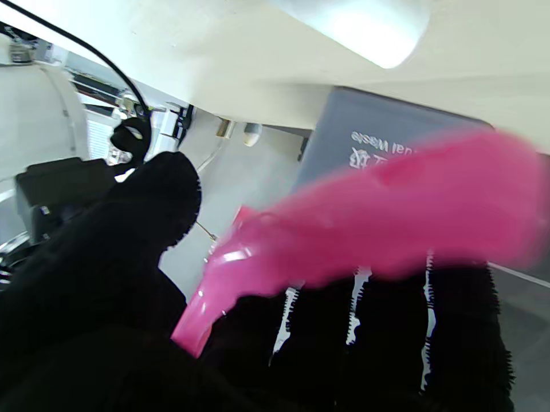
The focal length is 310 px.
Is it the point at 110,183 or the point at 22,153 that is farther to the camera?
the point at 22,153

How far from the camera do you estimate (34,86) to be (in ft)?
0.66

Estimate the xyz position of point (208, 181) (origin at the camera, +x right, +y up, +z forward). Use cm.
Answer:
(-20.8, 7.6, 100.7)

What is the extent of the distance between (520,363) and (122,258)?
0.51 meters

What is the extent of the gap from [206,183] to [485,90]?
33.42 inches

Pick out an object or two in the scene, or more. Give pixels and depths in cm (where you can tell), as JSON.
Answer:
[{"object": "grey bin wall", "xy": [388, 135], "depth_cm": 35.0}, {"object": "pink bar", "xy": [388, 212]}]

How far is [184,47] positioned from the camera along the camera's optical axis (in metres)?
0.43

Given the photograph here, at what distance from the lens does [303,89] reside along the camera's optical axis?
0.44m

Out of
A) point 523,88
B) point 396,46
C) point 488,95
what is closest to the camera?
point 396,46

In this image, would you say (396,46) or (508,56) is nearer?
(396,46)

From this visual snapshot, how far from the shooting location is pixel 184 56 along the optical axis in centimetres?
47.0

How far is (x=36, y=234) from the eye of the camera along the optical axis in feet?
0.51

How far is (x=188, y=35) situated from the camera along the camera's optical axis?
38.2cm

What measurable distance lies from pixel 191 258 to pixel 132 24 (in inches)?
27.80

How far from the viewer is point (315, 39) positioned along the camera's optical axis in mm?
284

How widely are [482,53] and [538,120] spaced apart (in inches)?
4.72

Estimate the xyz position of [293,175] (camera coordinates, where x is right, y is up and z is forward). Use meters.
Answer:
(0.049, 0.077, 0.808)

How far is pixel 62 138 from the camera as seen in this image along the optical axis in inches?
8.31
